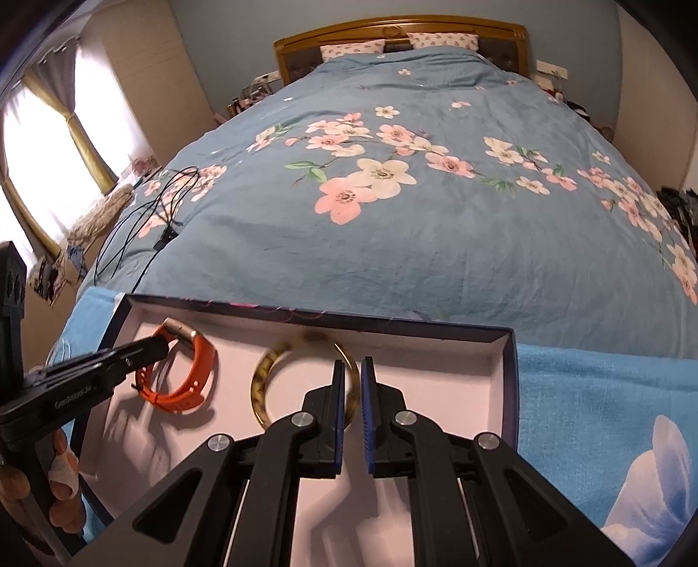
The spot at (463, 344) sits 12.1 centimetres from the camera.
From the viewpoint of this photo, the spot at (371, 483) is 10.7 centimetres away.
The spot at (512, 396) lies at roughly 9.2 centimetres from the camera.
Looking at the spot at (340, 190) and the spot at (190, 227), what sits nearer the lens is the spot at (340, 190).
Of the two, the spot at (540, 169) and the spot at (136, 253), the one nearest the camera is the spot at (540, 169).
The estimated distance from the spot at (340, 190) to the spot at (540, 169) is 40.4 centimetres.
